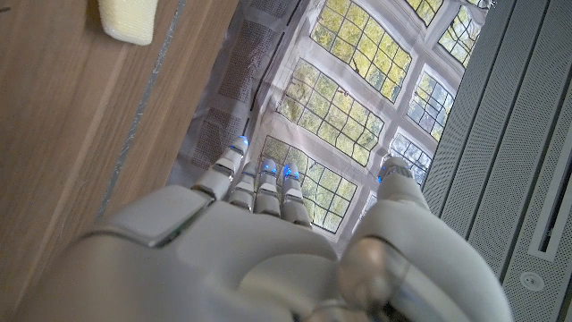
Prompt: How far away from the viewer does the sponge @ (x=128, y=17) sit (mm)?
Response: approx. 191 millimetres

Prompt: How far away from the viewer does pixel (x=252, y=95) sit (mm)?
Response: approx. 546 millimetres

Prompt: How far away from the viewer does pixel (x=171, y=102) sit (mm)?
Response: approx. 397 millimetres

Prompt: How far away from the viewer does pixel (x=523, y=22) sit (mm)?
Response: approx. 1331 millimetres

Prompt: How far away from the viewer does pixel (x=155, y=21) sit (mm)?
Response: approx. 265 millimetres

Prompt: How far away from the viewer does pixel (x=474, y=121) sit (mm)?
Response: approx. 1381 millimetres

Prompt: What's the z-distance of pixel (x=113, y=22) from the camera (mm)?
Response: approx. 180 millimetres

Prompt: How far away from the viewer does pixel (x=140, y=90) sit (mm)?
Response: approx. 291 millimetres

